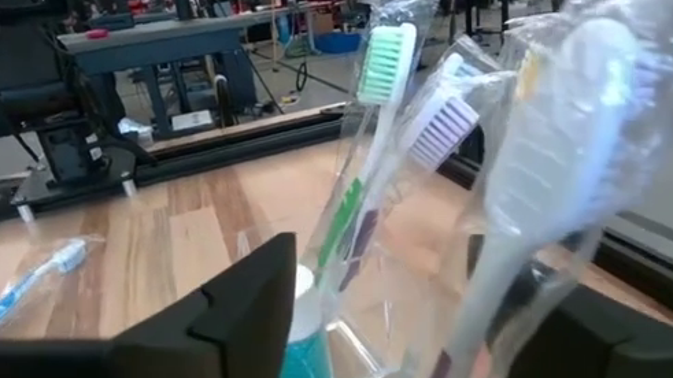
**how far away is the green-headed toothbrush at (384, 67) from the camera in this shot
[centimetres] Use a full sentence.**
The range from the camera to the green-headed toothbrush at (384, 67) is 16cm.

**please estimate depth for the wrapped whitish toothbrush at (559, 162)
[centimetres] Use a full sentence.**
In camera coordinates, the wrapped whitish toothbrush at (559, 162) has a depth of 7cm.

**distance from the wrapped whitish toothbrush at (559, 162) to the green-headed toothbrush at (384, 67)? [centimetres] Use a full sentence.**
The distance separating the wrapped whitish toothbrush at (559, 162) and the green-headed toothbrush at (384, 67) is roughly 10cm.

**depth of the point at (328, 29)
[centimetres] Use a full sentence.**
Seen from the camera, the point at (328, 29) lies at a depth of 561cm.

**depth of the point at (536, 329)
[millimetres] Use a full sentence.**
The point at (536, 329) lies at roughly 76mm from the camera.

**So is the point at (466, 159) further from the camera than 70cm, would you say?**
No.

